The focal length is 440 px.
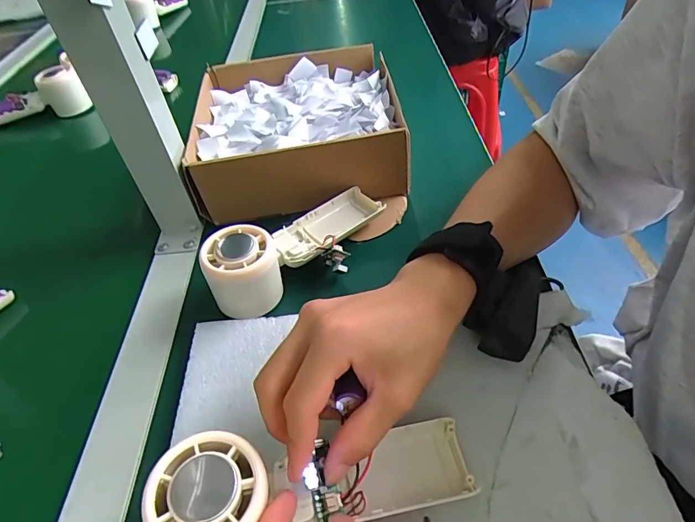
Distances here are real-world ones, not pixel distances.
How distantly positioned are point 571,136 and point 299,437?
0.911 ft

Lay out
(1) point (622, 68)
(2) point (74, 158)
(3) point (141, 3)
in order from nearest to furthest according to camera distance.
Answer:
1. (1) point (622, 68)
2. (2) point (74, 158)
3. (3) point (141, 3)

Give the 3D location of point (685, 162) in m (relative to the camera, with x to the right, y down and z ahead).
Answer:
(0.209, -0.061, 0.273)

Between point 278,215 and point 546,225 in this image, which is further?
point 278,215

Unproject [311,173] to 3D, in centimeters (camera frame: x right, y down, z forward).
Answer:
(-3.3, -8.0, 40.1)

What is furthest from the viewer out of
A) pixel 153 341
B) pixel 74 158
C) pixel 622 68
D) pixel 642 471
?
pixel 74 158

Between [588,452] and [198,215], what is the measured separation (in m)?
0.362

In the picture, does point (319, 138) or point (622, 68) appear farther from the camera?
point (319, 138)

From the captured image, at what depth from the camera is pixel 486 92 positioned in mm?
1349

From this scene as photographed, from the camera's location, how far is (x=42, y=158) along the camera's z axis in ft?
2.134

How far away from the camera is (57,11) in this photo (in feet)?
0.937

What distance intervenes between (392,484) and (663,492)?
14.4cm

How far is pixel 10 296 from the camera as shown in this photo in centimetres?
38.9

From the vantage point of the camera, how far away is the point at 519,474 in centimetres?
24.9

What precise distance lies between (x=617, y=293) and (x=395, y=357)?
3.926ft

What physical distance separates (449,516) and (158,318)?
0.841 ft

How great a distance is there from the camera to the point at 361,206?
1.350ft

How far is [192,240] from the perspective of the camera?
0.419m

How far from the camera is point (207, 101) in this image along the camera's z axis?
497mm

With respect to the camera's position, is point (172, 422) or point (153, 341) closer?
point (172, 422)

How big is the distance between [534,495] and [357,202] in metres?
0.266

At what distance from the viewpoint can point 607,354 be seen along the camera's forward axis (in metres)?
0.445

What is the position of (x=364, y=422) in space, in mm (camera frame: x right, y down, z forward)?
(9, 82, 226)
